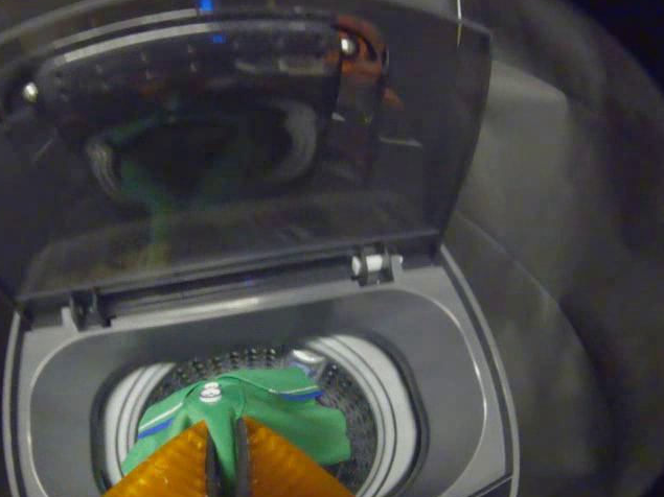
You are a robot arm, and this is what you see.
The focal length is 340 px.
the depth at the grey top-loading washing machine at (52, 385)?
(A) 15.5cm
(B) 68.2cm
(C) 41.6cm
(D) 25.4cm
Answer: (A) 15.5cm
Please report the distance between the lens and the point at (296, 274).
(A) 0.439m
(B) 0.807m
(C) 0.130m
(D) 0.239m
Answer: (D) 0.239m
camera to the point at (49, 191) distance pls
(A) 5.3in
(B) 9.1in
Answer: (A) 5.3in
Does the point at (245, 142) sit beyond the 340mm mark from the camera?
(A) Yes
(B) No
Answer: (B) No
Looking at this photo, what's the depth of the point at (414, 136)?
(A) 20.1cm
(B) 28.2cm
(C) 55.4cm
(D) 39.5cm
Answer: (A) 20.1cm
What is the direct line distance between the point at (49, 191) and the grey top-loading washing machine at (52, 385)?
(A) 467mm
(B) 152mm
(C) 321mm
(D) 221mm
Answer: (B) 152mm
